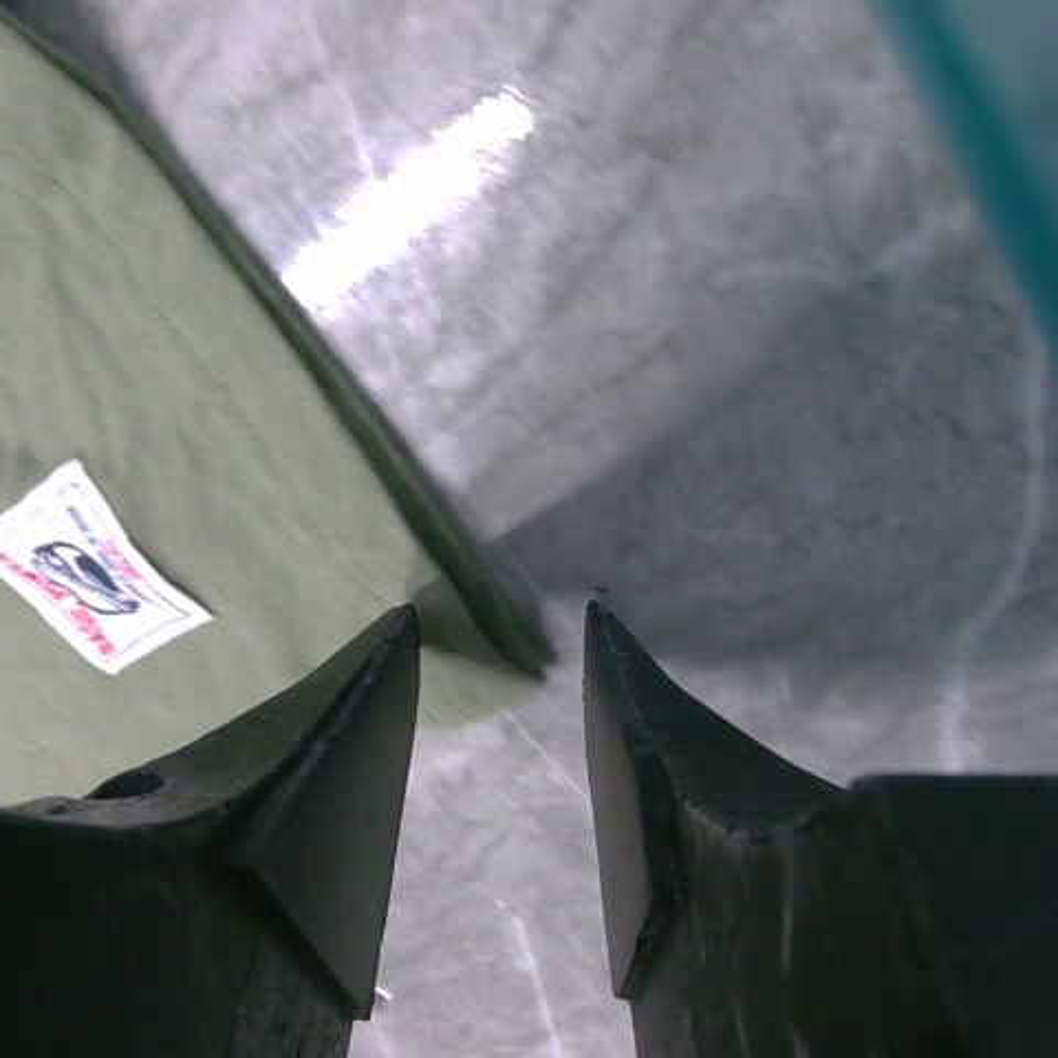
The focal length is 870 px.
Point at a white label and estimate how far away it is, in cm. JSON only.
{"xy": [62, 552], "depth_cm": 17.9}
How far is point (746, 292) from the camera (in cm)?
11.9
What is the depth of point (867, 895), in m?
0.035
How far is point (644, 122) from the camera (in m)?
0.113
